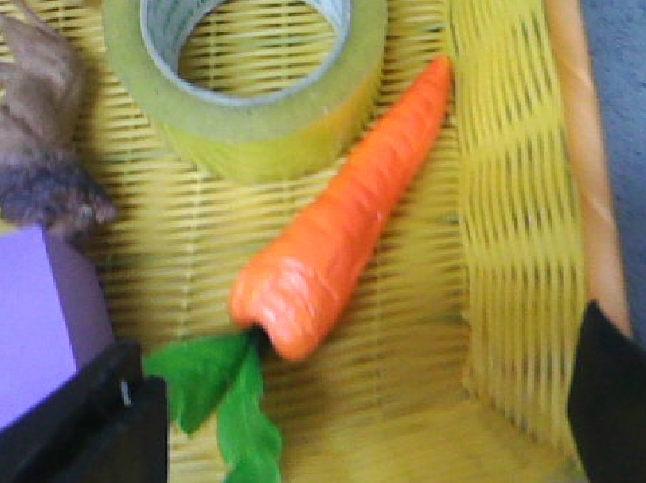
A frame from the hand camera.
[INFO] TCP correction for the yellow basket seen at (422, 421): 0.023 m right and 0.101 m down
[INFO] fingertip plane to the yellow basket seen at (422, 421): 0.119 m
